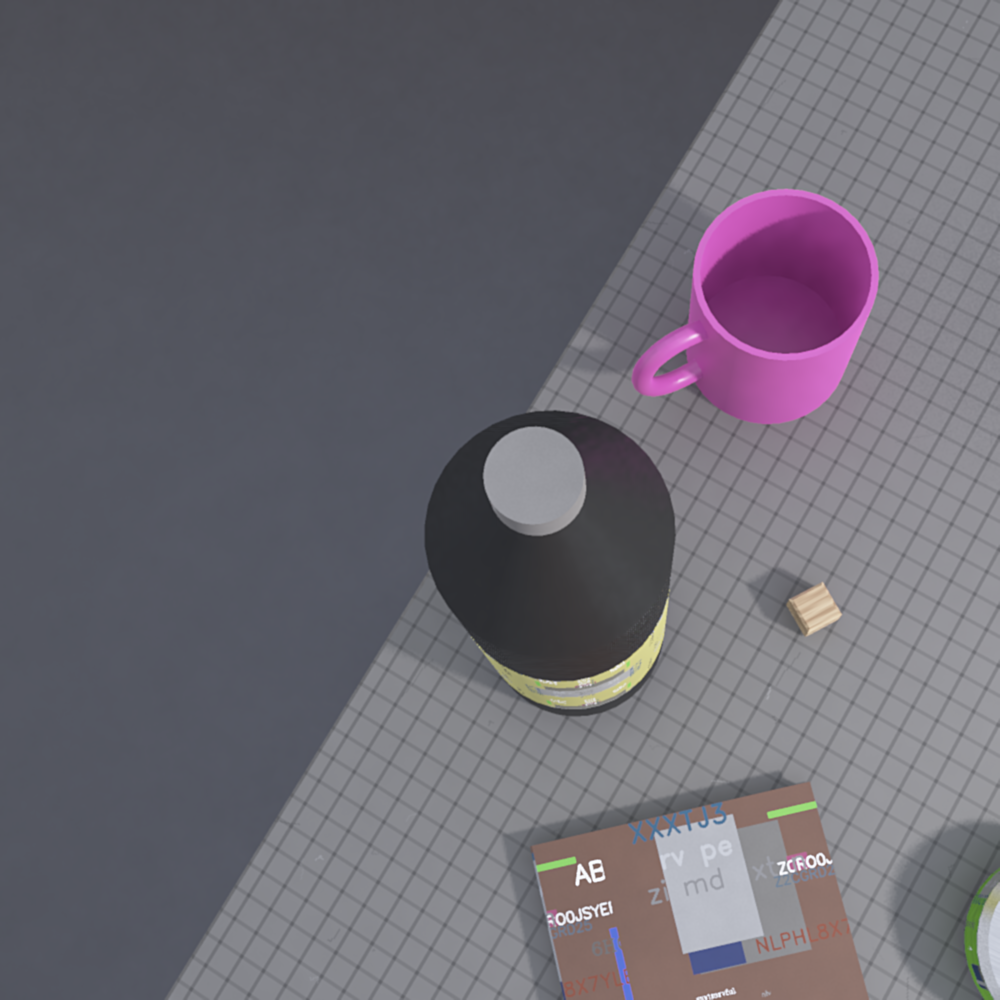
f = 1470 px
- Estimate how far from the lens the bottle near [556, 557] is. I need it in millimetres. A rough figure will do.
- 463 mm
- Which is farther from the spot the photo was taken from, the block near [813, 609] or the surface at [47, 743]?
- The surface at [47, 743]
- What's the depth of the surface at [788, 926] in this frame (millimetres)? A rough figure will do.
- 684 mm
- Say how far the bottle near [556, 557] is from the surface at [788, 926]. I need it in millimetres. A rough figure will do.
- 309 mm
- How far is the mug near [771, 302] from where the picture was taken (millimetres)? A rough figure will do.
- 764 mm
- camera to the surface at [649, 366] distance pls
I need it in millimetres. A rough figure will do.
- 685 mm
- Can you measure the block near [813, 609] to the mug near [771, 302] (millimetres)? A rough figure will do.
- 165 mm
- Could you estimate how far the surface at [733, 618] is from the camera (millimetres)? A rough figure will do.
- 731 mm
